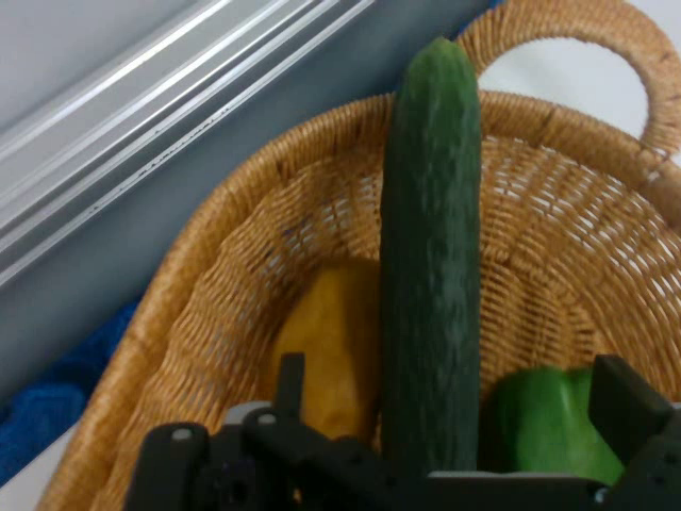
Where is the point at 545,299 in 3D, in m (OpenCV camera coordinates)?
(0.104, 0.023, 0.329)

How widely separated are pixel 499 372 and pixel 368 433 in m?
0.09

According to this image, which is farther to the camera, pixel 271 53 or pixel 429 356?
pixel 271 53

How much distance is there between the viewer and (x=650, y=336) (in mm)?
312

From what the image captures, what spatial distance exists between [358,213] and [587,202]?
112mm

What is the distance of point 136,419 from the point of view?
251mm

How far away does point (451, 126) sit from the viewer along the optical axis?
0.24m

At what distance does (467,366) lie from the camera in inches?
9.11

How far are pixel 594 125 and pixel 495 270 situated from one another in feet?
0.28

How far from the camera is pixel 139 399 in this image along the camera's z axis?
0.25 meters

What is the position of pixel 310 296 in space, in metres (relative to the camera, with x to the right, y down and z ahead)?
(-0.013, 0.018, 0.278)

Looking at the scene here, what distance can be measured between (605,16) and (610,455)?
0.564 feet

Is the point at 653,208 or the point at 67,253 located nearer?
the point at 653,208

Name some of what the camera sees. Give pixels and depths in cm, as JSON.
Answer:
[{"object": "yellow vegetable", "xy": [331, 351], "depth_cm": 26.1}]

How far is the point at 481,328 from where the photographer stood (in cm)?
32.5

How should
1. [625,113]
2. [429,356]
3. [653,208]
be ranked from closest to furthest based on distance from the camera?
[429,356] → [653,208] → [625,113]

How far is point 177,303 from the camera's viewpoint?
258mm

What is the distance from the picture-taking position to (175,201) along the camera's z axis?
53.4cm
